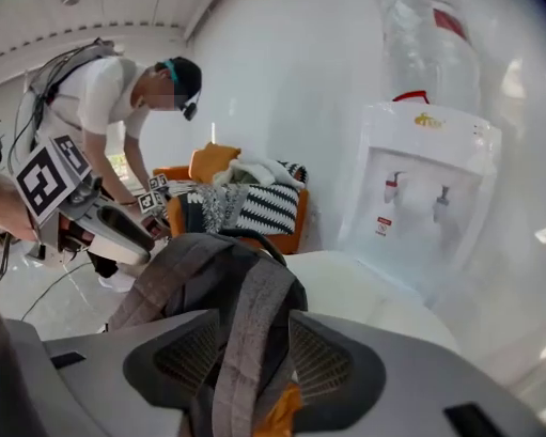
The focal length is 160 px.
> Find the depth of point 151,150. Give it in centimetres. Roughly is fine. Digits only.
191
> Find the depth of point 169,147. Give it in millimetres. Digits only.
2045
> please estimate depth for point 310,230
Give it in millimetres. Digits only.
879
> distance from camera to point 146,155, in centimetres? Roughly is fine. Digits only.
190
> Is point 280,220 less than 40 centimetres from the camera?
No
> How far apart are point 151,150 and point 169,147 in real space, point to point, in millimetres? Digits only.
276
